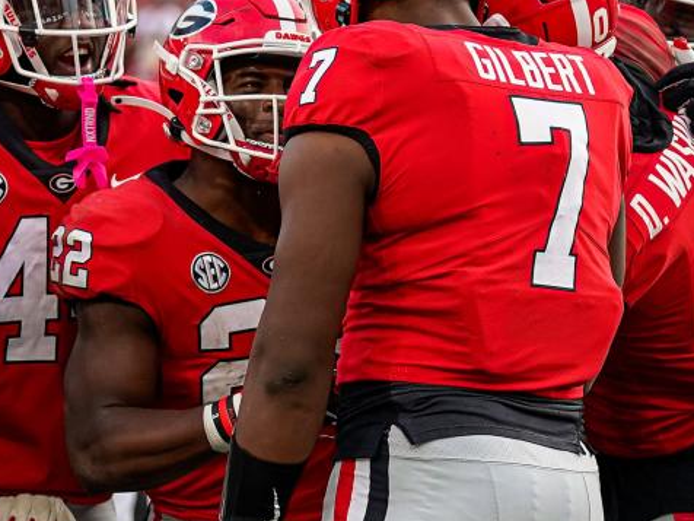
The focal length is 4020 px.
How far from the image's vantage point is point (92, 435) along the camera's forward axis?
7555mm

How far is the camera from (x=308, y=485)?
776 cm

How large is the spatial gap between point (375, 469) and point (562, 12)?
5.39 feet

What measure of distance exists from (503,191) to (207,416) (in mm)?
1027

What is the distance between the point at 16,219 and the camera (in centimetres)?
829

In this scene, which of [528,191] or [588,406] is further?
[588,406]

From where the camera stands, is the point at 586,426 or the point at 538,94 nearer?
the point at 538,94

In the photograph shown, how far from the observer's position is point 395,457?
649 centimetres

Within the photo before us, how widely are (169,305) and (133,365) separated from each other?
142 millimetres

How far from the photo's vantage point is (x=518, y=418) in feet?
21.5

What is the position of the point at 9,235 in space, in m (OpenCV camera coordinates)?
(-0.70, -0.05, 8.28)

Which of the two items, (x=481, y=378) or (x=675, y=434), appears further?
(x=675, y=434)

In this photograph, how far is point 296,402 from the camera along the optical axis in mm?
6427

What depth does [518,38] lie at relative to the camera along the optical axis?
22.4ft

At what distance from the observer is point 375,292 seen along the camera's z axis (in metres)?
6.67

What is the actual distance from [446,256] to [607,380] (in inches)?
79.6

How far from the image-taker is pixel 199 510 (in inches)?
313

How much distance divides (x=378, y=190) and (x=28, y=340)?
6.48 feet

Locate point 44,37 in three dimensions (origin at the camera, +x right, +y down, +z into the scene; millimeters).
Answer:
(-622, -459, 8256)

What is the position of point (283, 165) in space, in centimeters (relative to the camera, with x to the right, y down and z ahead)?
(-10, -15, 648)

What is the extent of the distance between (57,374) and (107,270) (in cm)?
73
